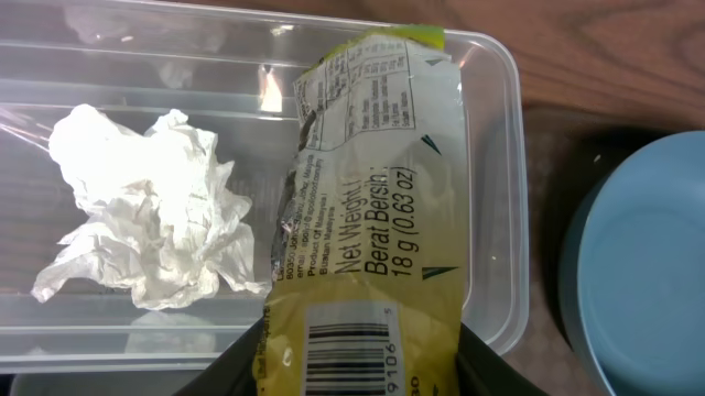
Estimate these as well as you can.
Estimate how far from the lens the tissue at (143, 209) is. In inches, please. It's 7.0 inches away.
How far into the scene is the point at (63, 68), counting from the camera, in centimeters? I'd say 21.7 centimeters.
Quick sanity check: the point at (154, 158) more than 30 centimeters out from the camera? No
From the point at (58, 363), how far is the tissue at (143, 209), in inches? Approximately 4.0 inches.
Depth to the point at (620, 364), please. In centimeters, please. Its depth is about 24.4 centimeters.
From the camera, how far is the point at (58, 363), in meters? It's roughly 0.192 meters from the lens.
